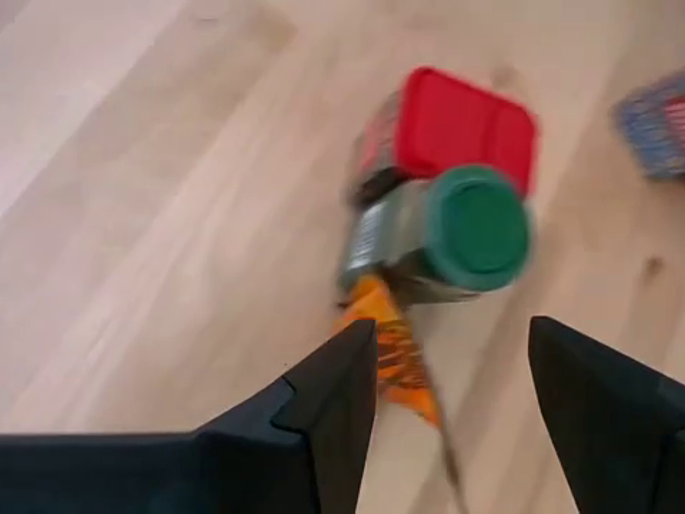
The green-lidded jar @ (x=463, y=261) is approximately 4 centimeters in width.
